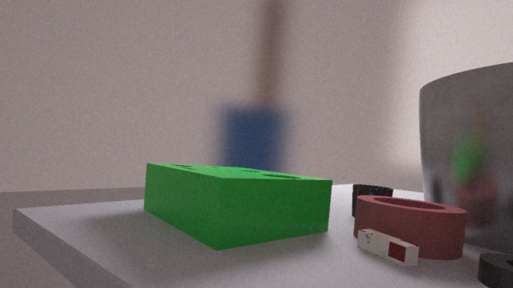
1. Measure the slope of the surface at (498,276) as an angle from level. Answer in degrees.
90 deg
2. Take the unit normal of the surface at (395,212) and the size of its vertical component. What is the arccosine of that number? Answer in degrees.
90 deg
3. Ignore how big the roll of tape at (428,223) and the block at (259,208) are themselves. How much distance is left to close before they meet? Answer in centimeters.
3 cm
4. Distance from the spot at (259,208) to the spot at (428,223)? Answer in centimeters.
17 cm
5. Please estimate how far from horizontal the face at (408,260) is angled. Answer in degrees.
90 deg
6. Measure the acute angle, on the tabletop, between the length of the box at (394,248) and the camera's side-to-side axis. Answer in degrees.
66 deg
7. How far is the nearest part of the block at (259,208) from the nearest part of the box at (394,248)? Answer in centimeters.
5 cm
